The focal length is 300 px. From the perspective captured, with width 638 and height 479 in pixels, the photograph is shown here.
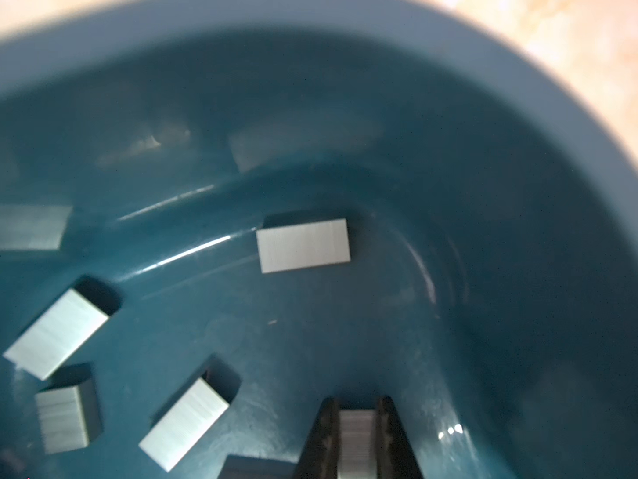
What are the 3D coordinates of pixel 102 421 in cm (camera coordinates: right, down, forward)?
(-6.6, 5.3, 9.9)

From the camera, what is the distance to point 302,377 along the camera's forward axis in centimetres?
9.3

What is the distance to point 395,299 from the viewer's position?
88mm

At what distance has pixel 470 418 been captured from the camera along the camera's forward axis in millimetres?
88

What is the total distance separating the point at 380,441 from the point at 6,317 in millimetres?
107

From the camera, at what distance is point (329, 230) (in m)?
0.09

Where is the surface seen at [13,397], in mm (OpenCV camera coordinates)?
(-90, 44, 99)

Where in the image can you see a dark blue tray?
[529, 72]

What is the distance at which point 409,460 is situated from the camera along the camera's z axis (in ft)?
0.21

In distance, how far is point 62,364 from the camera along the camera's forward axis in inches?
3.91

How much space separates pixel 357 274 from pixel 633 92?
10.8 centimetres

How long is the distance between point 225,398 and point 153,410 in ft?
0.07

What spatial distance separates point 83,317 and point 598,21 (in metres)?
0.18

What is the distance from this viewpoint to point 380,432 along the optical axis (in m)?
0.07

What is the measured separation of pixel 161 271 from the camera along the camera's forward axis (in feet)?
0.32
